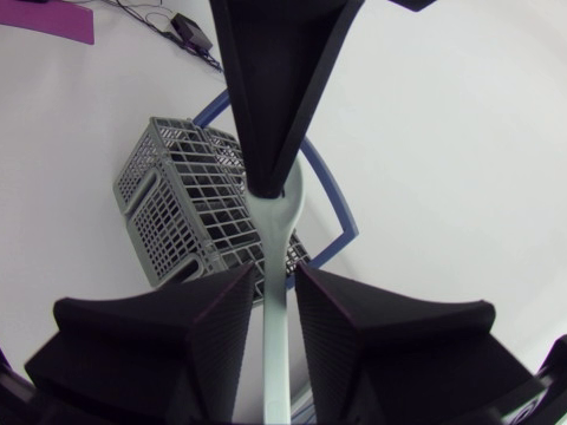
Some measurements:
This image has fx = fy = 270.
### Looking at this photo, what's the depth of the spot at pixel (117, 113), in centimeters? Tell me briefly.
In this image, the depth of the spot at pixel (117, 113) is roughly 37.5 cm.

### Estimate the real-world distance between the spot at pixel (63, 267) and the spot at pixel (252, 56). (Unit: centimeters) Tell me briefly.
The spot at pixel (63, 267) and the spot at pixel (252, 56) are 26.1 cm apart.

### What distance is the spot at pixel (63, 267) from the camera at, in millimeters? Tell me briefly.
In camera coordinates, the spot at pixel (63, 267) has a depth of 196 mm.

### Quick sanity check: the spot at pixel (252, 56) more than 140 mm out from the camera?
nope

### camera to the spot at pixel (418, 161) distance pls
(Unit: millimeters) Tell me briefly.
From the viewpoint of this photo, the spot at pixel (418, 161) is 640 mm away.

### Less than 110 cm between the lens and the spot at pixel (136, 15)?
yep

